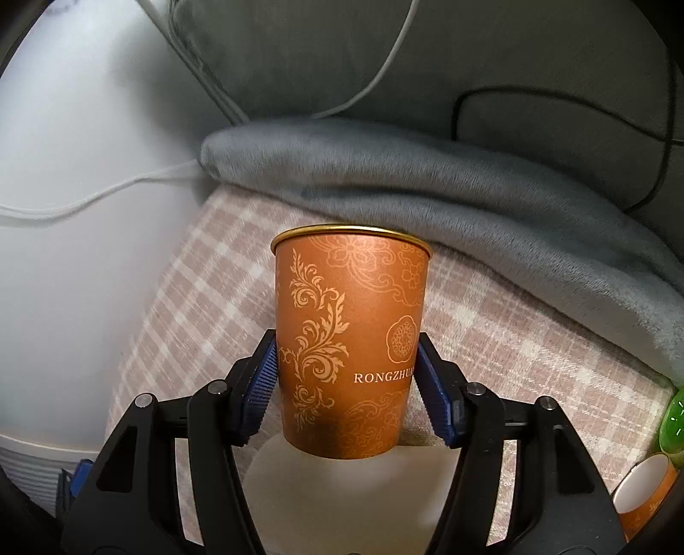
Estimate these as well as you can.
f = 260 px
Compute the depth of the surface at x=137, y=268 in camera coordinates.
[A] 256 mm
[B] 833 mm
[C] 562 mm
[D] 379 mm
[A] 256 mm

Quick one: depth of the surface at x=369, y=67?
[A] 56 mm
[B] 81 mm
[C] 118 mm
[C] 118 mm

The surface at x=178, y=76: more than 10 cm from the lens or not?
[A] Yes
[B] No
[A] Yes

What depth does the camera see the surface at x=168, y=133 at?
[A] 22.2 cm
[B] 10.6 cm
[A] 22.2 cm

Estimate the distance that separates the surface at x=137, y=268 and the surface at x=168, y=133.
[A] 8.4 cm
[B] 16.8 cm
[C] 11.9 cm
[B] 16.8 cm

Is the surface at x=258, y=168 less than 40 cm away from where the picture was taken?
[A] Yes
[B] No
[A] Yes

